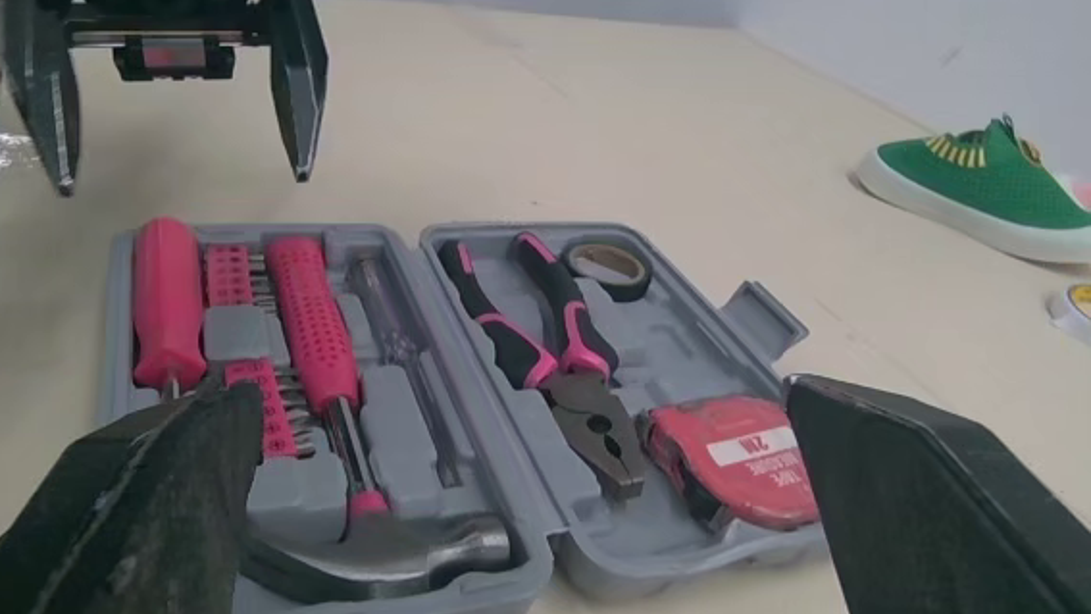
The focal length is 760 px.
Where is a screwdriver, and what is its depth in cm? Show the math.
Position in the image: (170, 368)
Edges: (133, 308), (202, 308)
Span in pixels = 202 - 133 = 69 px
True span ≈ 2.3 cm
Distance = focal length × true span / span in pixels = 760 × 2.3 / 69 = 25.3 cm
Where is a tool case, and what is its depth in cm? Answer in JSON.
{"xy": [507, 464], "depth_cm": 24.1}
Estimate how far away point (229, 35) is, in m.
0.25
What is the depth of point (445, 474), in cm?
24.2
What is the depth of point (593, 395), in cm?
27.4
